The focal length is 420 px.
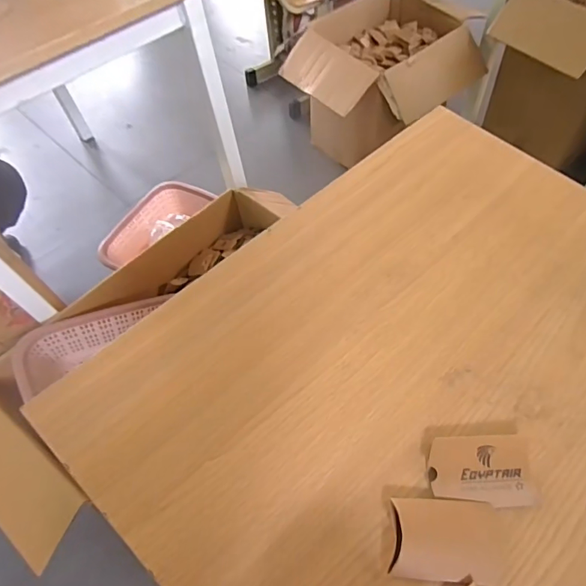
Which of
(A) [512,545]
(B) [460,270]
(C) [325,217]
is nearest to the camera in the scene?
(A) [512,545]

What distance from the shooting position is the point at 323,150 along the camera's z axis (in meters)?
1.650

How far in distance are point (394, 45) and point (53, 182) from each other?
4.462 ft

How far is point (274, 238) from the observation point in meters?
0.482

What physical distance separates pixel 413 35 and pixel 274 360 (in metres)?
1.523

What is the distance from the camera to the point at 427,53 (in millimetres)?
1349

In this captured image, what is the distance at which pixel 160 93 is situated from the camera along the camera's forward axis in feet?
6.987

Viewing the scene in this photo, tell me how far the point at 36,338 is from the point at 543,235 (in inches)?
36.93

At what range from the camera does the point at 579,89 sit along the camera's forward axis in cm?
134.7

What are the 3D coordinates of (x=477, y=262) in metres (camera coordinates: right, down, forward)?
(0.201, -0.031, 0.444)

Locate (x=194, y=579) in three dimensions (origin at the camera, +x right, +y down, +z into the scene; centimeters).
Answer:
(-7.2, 21.3, 29.1)

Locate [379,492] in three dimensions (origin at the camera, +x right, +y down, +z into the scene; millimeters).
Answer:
(71, 162, 312)

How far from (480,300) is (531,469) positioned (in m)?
0.175

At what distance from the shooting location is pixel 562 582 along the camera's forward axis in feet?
0.844

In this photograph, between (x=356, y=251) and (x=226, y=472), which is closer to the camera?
(x=226, y=472)

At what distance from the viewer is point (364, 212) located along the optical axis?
492 millimetres

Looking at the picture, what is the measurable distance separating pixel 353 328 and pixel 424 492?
0.166 metres

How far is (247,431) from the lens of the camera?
35.8cm

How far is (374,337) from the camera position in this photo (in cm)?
40.1

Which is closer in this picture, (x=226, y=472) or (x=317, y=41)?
(x=226, y=472)

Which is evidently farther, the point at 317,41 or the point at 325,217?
the point at 317,41

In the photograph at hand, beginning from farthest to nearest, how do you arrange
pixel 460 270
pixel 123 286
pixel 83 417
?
pixel 123 286 → pixel 460 270 → pixel 83 417

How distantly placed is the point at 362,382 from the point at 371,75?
1.232m
